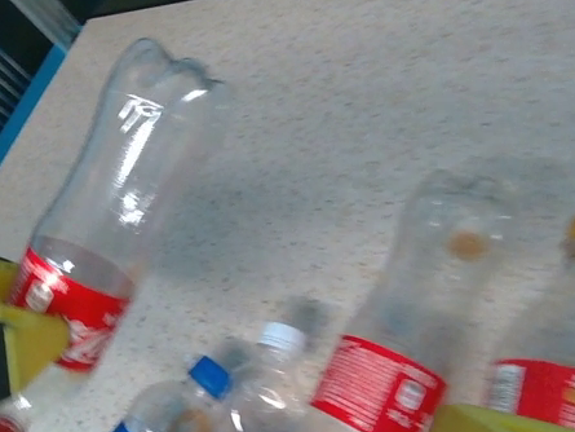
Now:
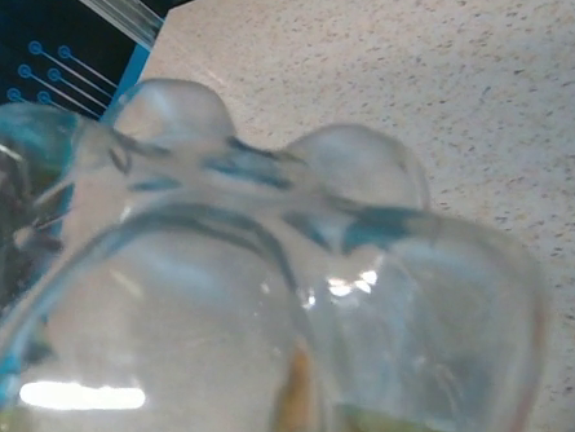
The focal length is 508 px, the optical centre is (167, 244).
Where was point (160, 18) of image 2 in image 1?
[78, 26]
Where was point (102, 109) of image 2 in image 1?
[15, 100]
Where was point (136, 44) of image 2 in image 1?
[53, 45]
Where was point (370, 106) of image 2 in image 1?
[248, 117]
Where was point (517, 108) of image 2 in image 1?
[345, 127]
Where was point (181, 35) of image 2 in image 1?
[98, 43]
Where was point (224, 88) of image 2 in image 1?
hidden
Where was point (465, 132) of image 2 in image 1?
[312, 141]
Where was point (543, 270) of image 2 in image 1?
[350, 234]
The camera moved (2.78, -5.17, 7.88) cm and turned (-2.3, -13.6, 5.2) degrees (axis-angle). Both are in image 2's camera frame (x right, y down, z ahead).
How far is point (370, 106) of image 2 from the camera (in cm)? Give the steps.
Match in image 1: (248, 117)
Lens distortion: small
Without the rotation = (248, 117) rotated by (2.3, 13.6, -5.2) degrees = (366, 72)
Parallax in y = 72 - 106 = -34 px
Pixels from centre = 72 - 244 = -172 px
Depth = (focal length × move down - pixels from centre × move ahead) / parallax = (508 × (-5.17) - (-172) × 7.88) / (-34) = (-2626.36 - (-1355.36)) / (-34) = -1271 / (-34) = 37.4 cm
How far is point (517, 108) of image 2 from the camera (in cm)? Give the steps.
Match in image 1: (345, 127)
Lens distortion: small
Without the rotation = (345, 127) rotated by (2.3, 13.6, -5.2) degrees = (484, 66)
Parallax in y = 66 - 108 = -42 px
Pixels from centre = 66 - 244 = -178 px
Depth = (focal length × move down - pixels from centre × move ahead) / parallax = (508 × (-5.17) - (-178) × 7.88) / (-42) = (-2626.36 - (-1402.64)) / (-42) = -1223.72 / (-42) = 29.1 cm
